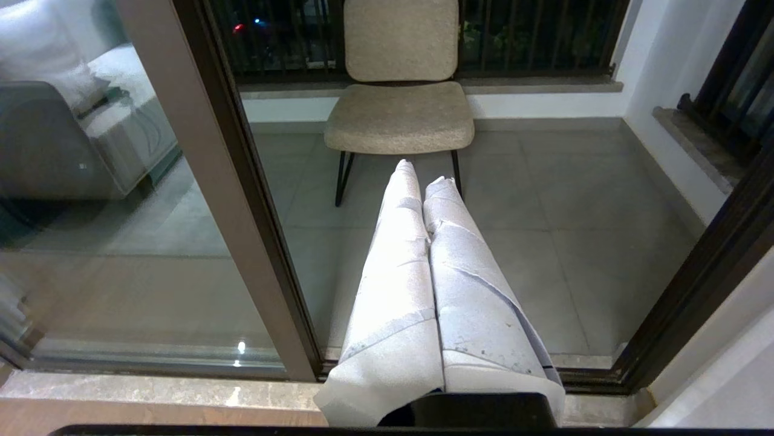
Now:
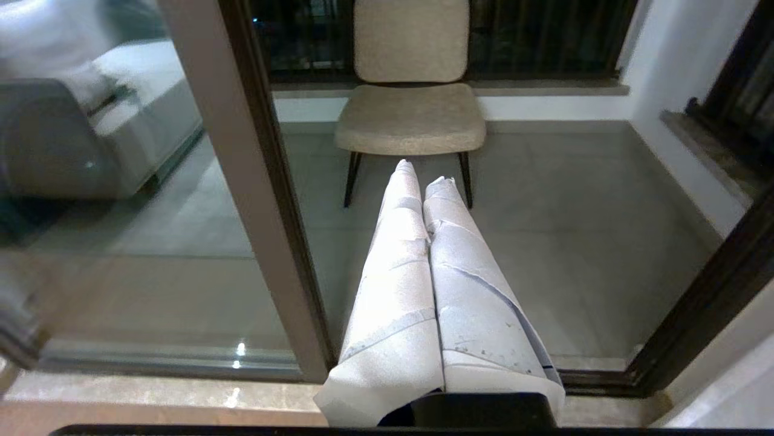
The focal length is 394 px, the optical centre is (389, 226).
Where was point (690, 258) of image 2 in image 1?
[682, 255]
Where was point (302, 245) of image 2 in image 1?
[279, 244]
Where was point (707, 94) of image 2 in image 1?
[700, 90]
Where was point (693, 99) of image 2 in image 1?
[685, 95]
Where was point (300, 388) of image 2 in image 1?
[285, 386]
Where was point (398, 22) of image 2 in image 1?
[388, 21]
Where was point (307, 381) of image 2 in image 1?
[293, 379]
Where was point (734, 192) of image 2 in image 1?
[724, 189]
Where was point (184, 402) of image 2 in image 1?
[172, 401]
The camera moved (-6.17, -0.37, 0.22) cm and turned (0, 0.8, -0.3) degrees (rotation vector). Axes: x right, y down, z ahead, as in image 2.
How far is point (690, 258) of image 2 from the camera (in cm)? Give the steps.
In image 1: (682, 255)
Lens distortion: small
With the camera's turn undone = (682, 255) rotated by (0, -0.8, 0.3) degrees = (673, 256)
Shift in x = 673 - 690 = -17 px
Pixels from centre = 673 - 389 = 284 px
Depth = (focal length * move right - pixels from centre * move ahead) / shift = (394 * (-6.17) - 284 * 0.22) / (-17) = (-2430.98 - 62.48) / (-17) = -2493.46 / (-17) = 146.7 cm
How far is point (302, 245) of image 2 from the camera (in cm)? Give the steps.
In image 1: (279, 244)
Lens distortion: small
With the camera's turn undone = (279, 244) rotated by (0, -0.8, 0.3) degrees = (273, 243)
Shift in x = 273 - 302 = -29 px
Pixels from centre = 273 - 389 = -116 px
Depth = (focal length * move right - pixels from centre * move ahead) / shift = (394 * (-6.17) - (-116) * 0.22) / (-29) = (-2430.98 - (-25.52)) / (-29) = -2405.46 / (-29) = 82.9 cm
